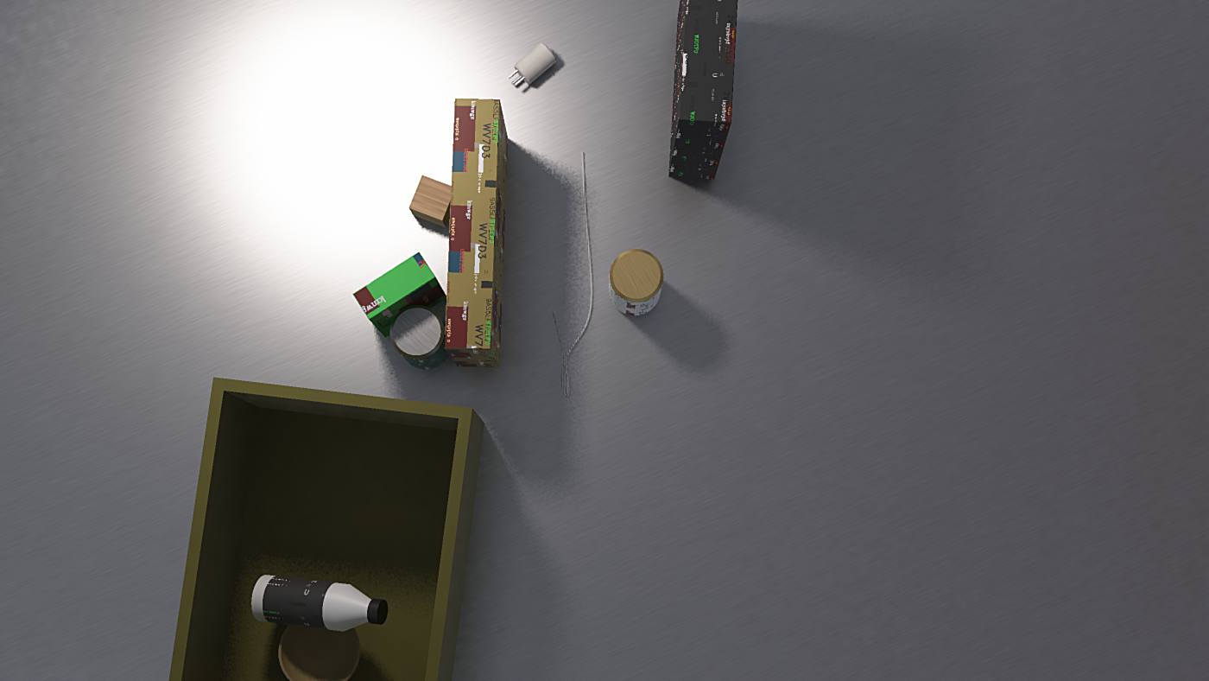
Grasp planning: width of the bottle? about 6 centimeters
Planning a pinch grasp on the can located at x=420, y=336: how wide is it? about 6 centimeters
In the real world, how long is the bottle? about 17 centimeters
